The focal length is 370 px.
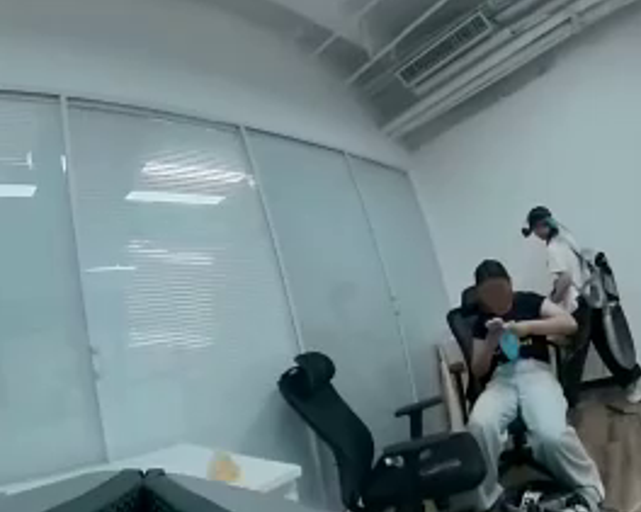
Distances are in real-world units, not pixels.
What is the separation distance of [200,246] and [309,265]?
75.1 cm

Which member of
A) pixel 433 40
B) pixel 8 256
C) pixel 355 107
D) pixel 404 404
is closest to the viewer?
pixel 8 256

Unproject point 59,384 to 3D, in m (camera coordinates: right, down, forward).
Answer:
(-0.840, 0.445, 0.956)

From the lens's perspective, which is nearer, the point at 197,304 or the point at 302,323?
the point at 197,304

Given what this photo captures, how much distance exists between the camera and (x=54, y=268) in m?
1.06

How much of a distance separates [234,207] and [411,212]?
2.20 m

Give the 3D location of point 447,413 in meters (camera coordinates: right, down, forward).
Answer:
(1.081, 1.208, 2.983)

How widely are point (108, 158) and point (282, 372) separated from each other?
4.318 feet

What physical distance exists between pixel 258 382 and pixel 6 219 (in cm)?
130.4

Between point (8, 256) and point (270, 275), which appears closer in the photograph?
point (8, 256)

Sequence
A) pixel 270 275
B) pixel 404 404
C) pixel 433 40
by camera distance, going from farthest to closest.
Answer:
1. pixel 433 40
2. pixel 404 404
3. pixel 270 275

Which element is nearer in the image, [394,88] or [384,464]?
[384,464]

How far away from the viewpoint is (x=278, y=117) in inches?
99.04

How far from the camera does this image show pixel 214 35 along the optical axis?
2.37 metres

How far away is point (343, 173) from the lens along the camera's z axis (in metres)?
2.91

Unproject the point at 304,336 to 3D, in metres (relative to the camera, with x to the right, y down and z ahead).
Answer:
(-0.071, 0.421, 1.973)

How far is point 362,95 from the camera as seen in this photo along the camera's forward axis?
389.0 centimetres

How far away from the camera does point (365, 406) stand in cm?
221.5

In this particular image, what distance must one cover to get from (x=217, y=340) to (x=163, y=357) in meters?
0.28

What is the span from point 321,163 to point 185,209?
4.353ft

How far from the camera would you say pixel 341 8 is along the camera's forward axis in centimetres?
291.4

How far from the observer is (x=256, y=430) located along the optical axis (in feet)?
5.09

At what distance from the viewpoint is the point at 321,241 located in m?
2.37
